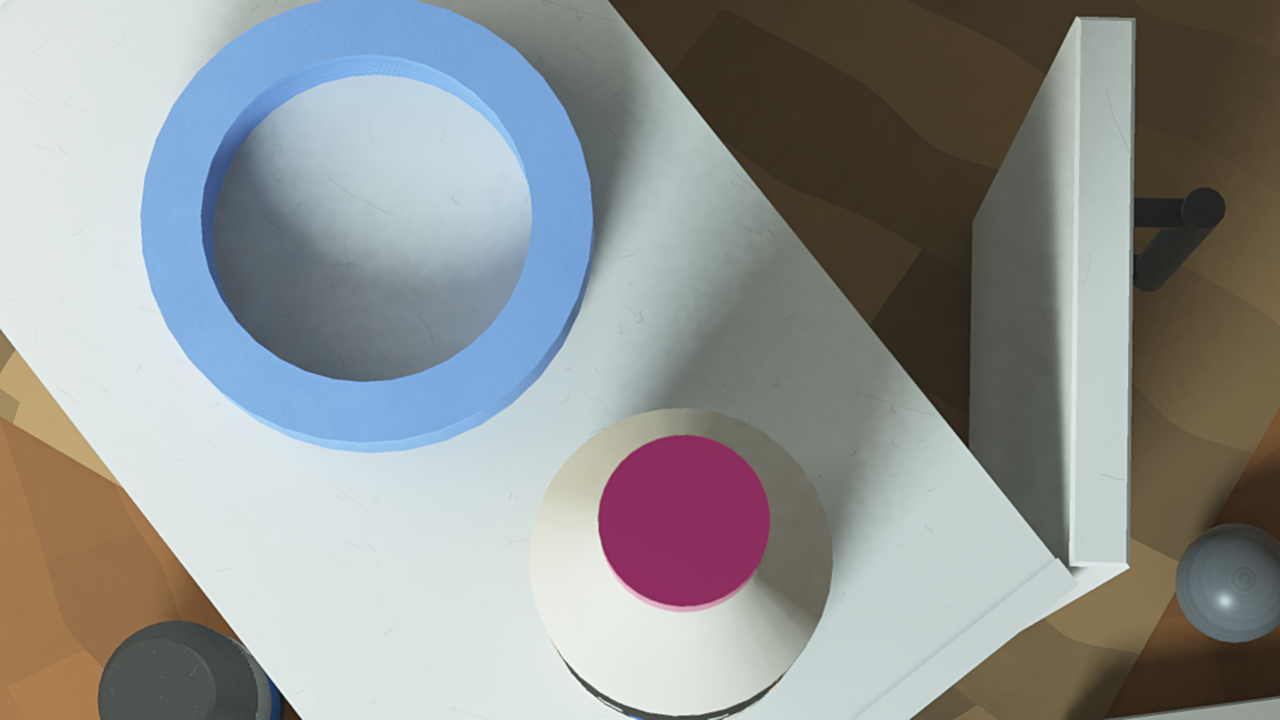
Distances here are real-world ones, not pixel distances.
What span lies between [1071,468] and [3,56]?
0.270 m

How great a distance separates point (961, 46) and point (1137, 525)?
6.37 inches

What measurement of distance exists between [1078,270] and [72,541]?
16.70 inches

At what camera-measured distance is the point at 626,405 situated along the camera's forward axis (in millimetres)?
910

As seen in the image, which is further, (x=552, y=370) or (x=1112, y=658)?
(x=1112, y=658)

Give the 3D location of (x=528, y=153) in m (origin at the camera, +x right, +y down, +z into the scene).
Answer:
(-0.026, -0.047, 0.893)

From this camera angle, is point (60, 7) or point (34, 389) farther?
point (34, 389)

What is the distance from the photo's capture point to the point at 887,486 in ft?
2.978

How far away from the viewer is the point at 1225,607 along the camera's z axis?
1.182 m

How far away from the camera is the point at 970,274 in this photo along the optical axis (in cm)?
122.9

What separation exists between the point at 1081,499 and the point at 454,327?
0.498 feet

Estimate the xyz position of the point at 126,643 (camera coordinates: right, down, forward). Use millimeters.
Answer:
(-147, 81, 1117)

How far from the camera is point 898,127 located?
4.052ft

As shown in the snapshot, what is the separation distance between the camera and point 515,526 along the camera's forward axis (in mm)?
907

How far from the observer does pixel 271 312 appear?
913 mm

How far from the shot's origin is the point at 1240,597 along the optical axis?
1.181 metres

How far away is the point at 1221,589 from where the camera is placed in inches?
46.52

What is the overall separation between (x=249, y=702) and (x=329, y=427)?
9.84 inches

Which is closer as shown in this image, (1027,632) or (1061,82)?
(1061,82)

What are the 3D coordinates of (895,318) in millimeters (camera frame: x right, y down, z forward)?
(81, -13, 1228)

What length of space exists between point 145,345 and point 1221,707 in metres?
0.414
